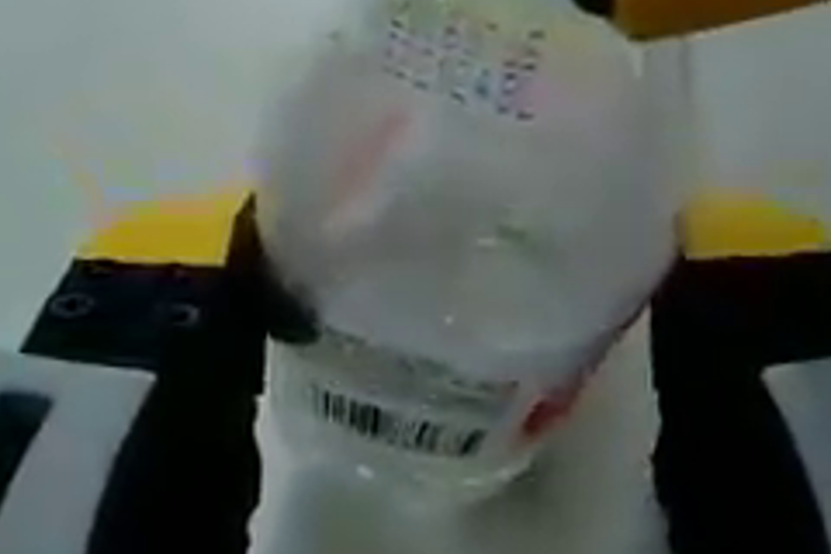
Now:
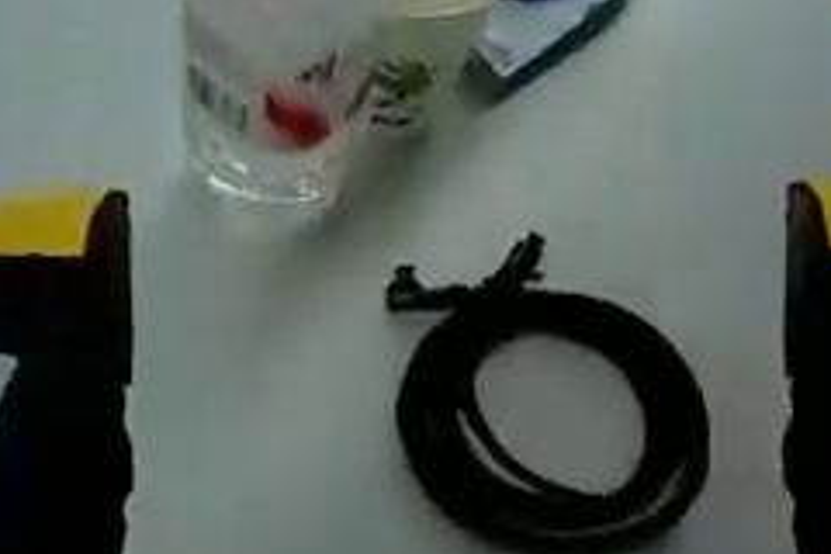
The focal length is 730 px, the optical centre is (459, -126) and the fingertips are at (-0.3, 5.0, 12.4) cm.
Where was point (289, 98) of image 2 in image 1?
[553, 390]
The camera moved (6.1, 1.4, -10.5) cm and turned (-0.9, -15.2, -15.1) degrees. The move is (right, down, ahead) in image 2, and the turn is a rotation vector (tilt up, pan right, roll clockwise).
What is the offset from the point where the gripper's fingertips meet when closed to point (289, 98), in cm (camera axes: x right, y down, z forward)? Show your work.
In image 1: (553, 390)
Lens distortion: too large to triangulate
Depth ≈ 18.6 cm
Right of the camera ≈ -4.6 cm
Down from the camera ≈ 6.0 cm
From the fingertips = (right, down, depth) − fingertips = (-4.6, 6.0, 18.6) − (-0.3, 5.0, 12.4) = (-4.3, 1.0, 6.2) cm
Between the fingers? no
